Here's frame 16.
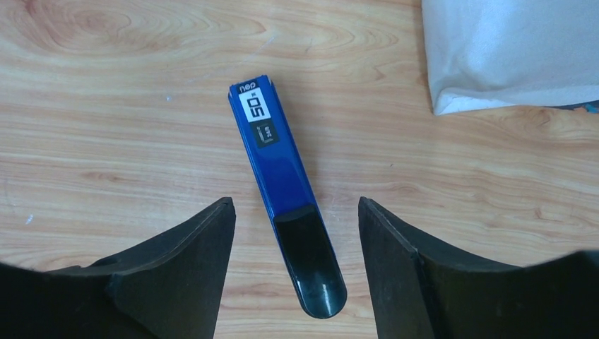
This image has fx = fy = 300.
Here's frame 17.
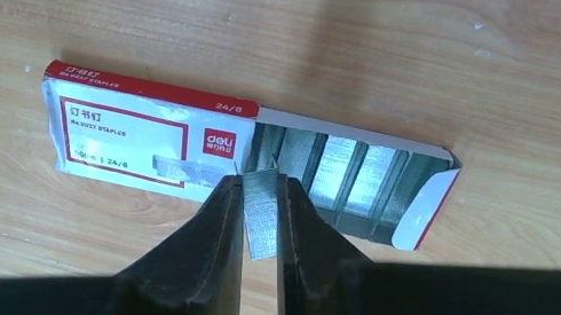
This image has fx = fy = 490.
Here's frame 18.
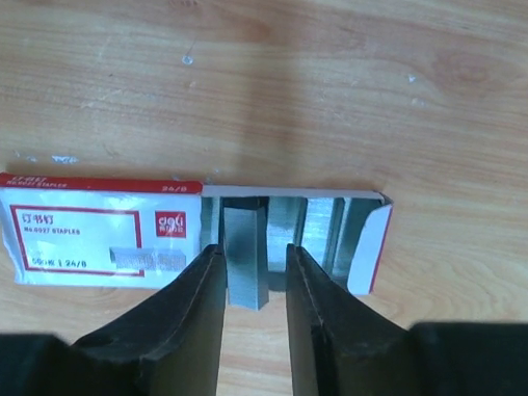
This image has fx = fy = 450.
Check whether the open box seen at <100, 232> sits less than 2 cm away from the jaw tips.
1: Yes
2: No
2: No
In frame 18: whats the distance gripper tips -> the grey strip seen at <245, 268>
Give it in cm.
0.9 cm
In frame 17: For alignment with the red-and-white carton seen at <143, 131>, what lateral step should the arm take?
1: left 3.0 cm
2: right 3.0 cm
1: left 3.0 cm
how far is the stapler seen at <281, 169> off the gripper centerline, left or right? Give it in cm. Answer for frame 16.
left 0.3 cm
